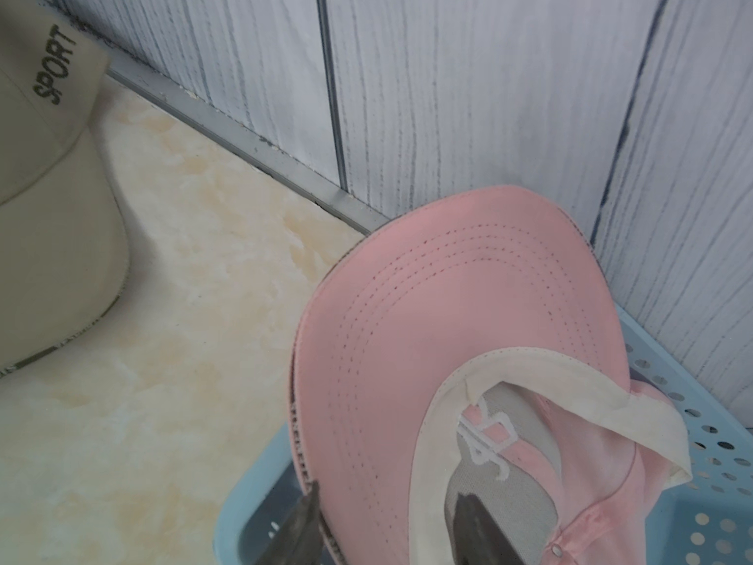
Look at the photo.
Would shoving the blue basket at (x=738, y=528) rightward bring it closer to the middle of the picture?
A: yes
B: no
B
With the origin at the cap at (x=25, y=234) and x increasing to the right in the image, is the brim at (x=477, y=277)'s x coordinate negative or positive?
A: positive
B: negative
A
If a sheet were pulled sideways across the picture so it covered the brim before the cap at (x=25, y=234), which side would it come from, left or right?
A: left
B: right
B
